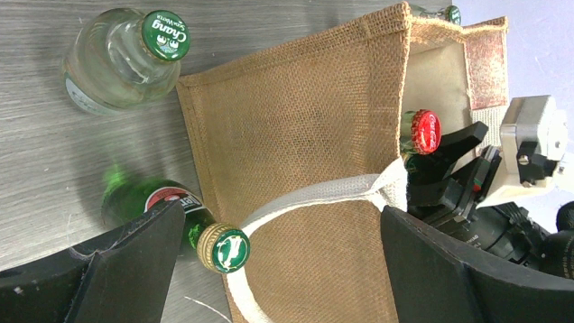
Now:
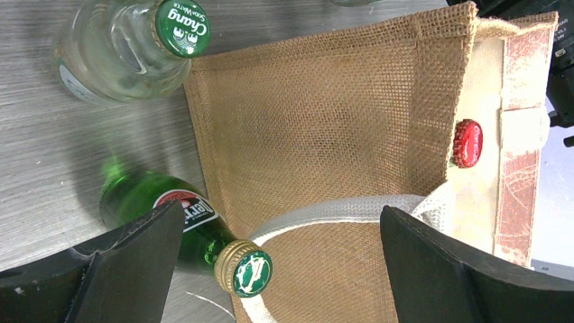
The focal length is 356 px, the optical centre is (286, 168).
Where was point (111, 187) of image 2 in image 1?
[112, 191]
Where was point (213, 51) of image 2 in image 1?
[205, 69]
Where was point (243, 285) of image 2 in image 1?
[222, 261]
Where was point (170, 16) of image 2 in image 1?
[153, 26]
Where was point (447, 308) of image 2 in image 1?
on the gripper
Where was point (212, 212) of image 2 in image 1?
[199, 204]
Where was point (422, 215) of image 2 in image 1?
[380, 190]
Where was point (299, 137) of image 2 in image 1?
[280, 137]
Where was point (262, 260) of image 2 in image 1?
[239, 238]
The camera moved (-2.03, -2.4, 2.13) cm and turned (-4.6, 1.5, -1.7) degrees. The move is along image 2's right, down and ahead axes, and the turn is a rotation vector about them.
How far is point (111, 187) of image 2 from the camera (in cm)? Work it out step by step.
Match in image 1: (112, 191)
Lens distortion: small
Corrected for the turn = (112, 191) rotated by (4.6, -1.5, 1.7) degrees = (100, 157)
Parallax in y = 157 − 187 = -30 px
Pixels from centre = 157 − 168 = -11 px
Depth = (focal length × move down − pixels from centre × move ahead) ÷ parallax = (356 × (-2.4) − (-11) × 2.13) ÷ (-30) = (-854.4 − (-23.43)) ÷ (-30) = -830.97 ÷ (-30) = 27.7 cm
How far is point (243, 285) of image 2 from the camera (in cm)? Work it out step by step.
Match in image 1: (222, 261)
Lens distortion: small
Corrected for the turn = (222, 261) rotated by (4.6, -1.5, 1.7) degrees = (211, 229)
Parallax in y = 229 − 285 = -56 px
Pixels from centre = 229 − 168 = 61 px
Depth = (focal length × move down − pixels from centre × move ahead) ÷ parallax = (356 × (-2.4) − 61 × 2.13) ÷ (-56) = (-854.4 − 129.93) ÷ (-56) = -984.33 ÷ (-56) = 17.6 cm
